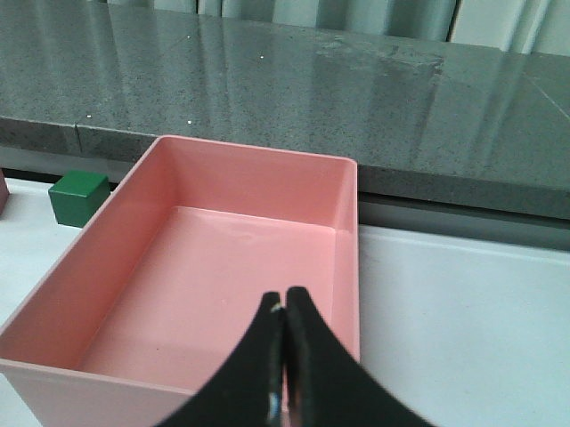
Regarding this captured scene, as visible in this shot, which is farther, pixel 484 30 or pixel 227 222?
pixel 484 30

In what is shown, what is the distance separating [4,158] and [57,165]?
75 millimetres

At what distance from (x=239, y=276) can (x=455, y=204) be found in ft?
0.902

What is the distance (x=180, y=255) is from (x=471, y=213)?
358 millimetres

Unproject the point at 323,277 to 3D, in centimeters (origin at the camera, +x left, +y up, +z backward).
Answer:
(-3.9, -8.1, -48.3)

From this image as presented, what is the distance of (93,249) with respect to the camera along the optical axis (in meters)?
0.385

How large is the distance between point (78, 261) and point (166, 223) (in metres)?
0.175

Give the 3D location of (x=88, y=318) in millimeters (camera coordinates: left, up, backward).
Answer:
(176, -101, -386)

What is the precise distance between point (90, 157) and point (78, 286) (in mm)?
245

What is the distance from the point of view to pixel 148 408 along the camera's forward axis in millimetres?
278

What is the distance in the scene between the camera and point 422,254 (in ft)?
1.754

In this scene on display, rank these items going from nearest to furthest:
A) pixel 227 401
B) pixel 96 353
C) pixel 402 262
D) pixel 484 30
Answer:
pixel 227 401, pixel 96 353, pixel 402 262, pixel 484 30

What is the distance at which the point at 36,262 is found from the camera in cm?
47.5

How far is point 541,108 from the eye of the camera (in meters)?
0.719

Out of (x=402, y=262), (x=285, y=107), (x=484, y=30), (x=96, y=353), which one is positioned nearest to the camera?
(x=96, y=353)

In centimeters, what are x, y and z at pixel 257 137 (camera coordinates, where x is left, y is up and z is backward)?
(3.9, 8.5, -55.4)

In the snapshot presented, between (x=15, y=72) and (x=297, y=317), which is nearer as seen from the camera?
(x=297, y=317)

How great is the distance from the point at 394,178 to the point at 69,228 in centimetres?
39.2

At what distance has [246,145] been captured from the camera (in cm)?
50.7

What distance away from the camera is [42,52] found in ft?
2.469

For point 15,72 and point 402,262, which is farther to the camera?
point 15,72

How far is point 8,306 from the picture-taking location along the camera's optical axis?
0.426m

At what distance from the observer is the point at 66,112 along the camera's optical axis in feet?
1.851
